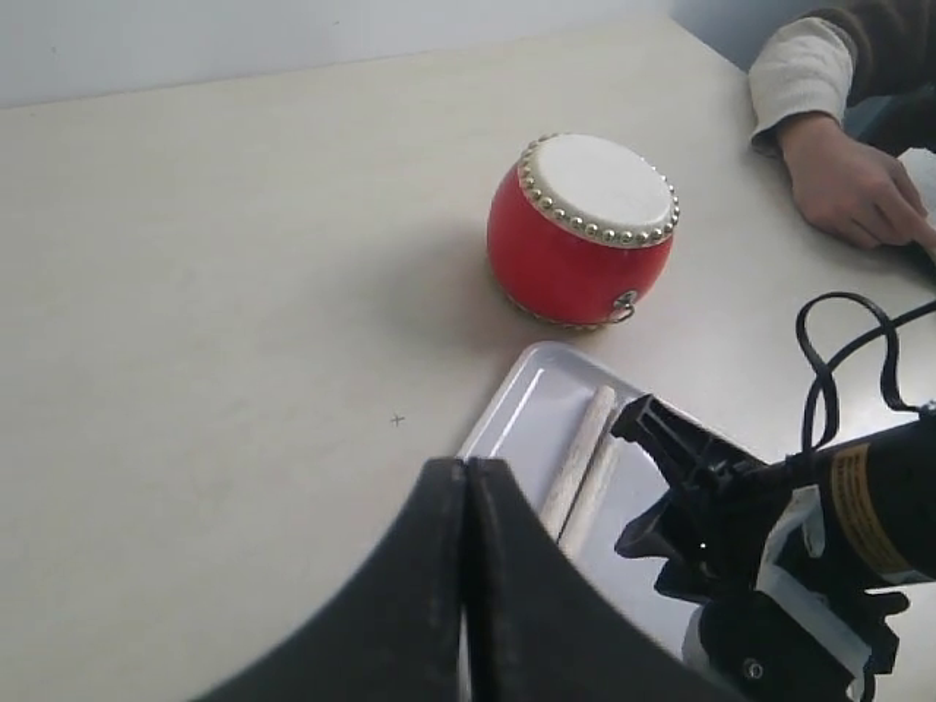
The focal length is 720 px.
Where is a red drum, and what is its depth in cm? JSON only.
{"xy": [582, 218], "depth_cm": 47.4}
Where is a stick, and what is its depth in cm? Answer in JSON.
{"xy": [563, 490], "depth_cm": 44.9}
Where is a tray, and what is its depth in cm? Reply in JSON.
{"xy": [528, 424], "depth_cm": 47.9}
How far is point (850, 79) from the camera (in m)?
0.822
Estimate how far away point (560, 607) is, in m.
0.075
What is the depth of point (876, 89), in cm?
89.6
